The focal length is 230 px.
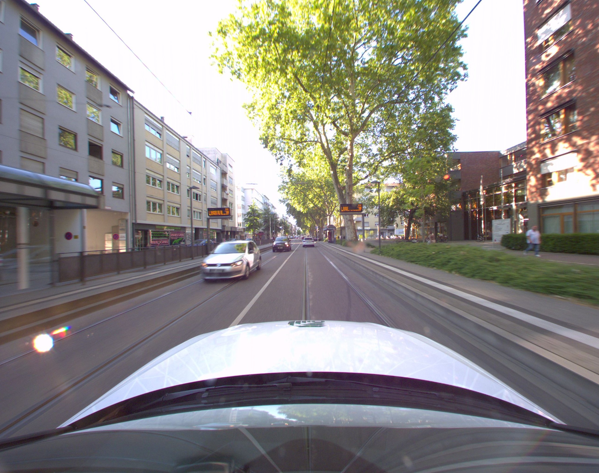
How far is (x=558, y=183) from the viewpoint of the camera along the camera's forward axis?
14.1 meters

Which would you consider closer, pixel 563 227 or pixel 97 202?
pixel 97 202

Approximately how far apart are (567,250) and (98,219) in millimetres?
34492

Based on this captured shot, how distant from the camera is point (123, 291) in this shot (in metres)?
6.03

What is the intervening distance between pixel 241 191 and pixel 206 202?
107ft

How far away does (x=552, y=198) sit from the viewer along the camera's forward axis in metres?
14.5

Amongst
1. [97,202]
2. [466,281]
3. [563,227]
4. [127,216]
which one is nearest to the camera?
[466,281]

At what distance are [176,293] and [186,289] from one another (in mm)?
480

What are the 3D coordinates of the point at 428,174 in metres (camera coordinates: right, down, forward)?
(5.78, -2.73, 9.94)

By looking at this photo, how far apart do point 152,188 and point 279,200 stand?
52.9 m

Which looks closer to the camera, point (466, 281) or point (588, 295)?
point (588, 295)

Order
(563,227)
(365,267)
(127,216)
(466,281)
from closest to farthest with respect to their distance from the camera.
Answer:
(466,281) → (365,267) → (563,227) → (127,216)

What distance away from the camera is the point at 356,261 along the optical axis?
10236mm

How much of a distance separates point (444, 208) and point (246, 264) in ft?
101

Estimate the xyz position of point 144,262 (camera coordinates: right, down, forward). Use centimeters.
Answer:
(-696, 113, 1028)

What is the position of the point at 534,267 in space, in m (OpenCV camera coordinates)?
(5.39, 0.69, 5.08)

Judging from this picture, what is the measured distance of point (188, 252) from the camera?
46.4 feet

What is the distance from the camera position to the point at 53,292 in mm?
5675

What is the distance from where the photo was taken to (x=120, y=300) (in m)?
5.65

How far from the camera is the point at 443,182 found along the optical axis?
29753 mm

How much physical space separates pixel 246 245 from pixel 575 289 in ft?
31.8

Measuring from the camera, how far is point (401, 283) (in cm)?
544

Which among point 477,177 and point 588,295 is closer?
point 588,295
